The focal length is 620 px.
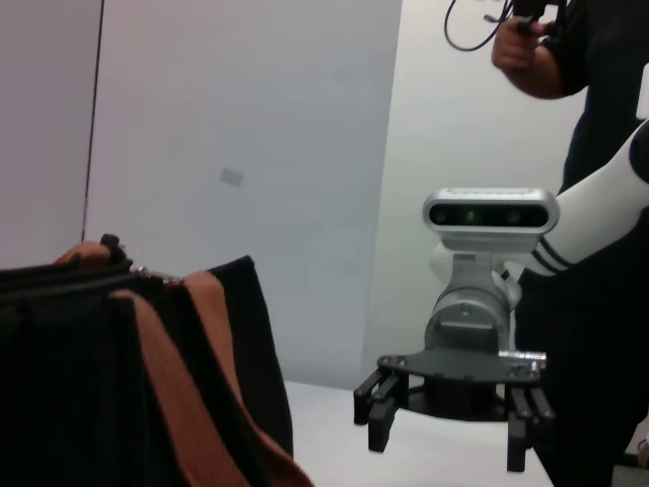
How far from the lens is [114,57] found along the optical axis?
2.800 feet

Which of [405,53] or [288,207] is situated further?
[405,53]

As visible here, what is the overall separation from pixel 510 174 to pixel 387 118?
971 millimetres

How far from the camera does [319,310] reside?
2.798 feet

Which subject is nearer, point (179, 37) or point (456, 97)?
point (179, 37)

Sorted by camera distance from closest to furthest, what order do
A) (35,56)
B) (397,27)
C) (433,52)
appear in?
(35,56)
(397,27)
(433,52)

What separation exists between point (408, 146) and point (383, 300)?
0.44 metres

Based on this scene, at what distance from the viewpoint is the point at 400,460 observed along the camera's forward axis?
2.009ft

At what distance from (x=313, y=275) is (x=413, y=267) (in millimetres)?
924

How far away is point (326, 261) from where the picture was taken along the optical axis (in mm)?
848

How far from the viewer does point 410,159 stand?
67.47 inches

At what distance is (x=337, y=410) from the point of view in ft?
2.44

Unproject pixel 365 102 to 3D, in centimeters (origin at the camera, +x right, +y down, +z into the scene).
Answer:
(6.4, -19.2, 83.0)

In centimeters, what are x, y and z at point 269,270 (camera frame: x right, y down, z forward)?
(-6.7, 3.3, 85.3)

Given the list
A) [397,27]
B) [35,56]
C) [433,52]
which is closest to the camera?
[35,56]

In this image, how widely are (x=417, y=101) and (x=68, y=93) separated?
1101 millimetres

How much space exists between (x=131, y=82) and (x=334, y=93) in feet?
0.92

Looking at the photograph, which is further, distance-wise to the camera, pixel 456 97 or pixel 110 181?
pixel 456 97

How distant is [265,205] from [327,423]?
1.012 ft

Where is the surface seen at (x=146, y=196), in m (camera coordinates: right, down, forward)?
(-0.238, -0.070, 0.863)

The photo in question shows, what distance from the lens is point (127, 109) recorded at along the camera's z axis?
2.814 feet

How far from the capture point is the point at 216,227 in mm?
856

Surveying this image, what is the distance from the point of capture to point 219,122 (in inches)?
33.35
